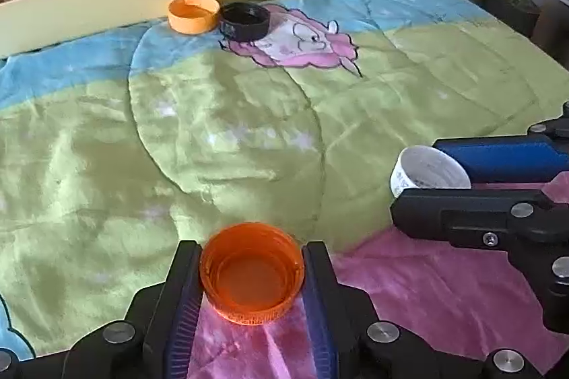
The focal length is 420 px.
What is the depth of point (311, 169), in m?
0.164
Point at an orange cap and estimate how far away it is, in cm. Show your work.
Location: (251, 281)
Edge pixels: (242, 222), (263, 324)
Apparent span = √((263 - 242)² + (324 - 222)²) = 104 px
Actual span ≈ 3.1 cm
Distance from the camera = focal length · actual span / apparent span = 420 · 3.1 / 104 = 12.5 cm
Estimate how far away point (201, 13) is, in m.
0.243
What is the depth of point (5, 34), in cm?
19.9
